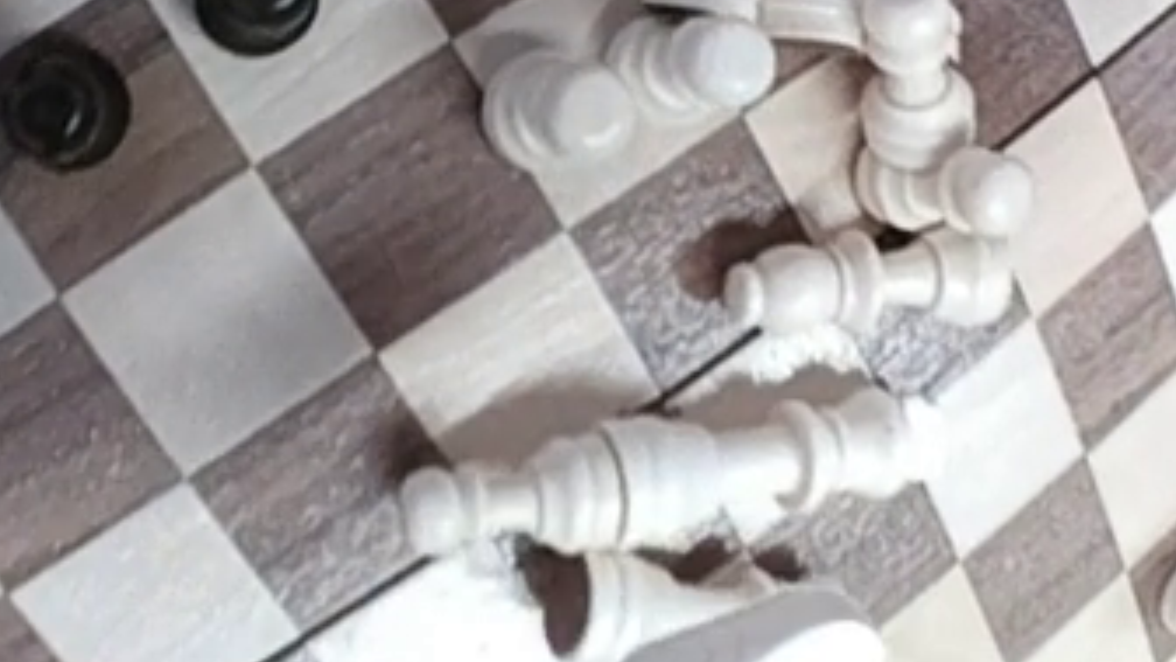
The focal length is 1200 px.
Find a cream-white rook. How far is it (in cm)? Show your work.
Position in the image: (642, 478)
Edges: (664, 418), (679, 536)
Span in pixels = sqrt((679 - 664)**2 + (536 - 418)**2) = 119 px
Physical span ~ 1.6 cm
Depth = focal length * physical span / span in pixels = 1200 * 1.6 / 119 = 16.1 cm
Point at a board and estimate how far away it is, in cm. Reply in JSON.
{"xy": [50, 600], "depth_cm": 15.4}
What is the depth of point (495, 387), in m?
0.163
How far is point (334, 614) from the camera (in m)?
0.163
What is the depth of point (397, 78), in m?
0.156
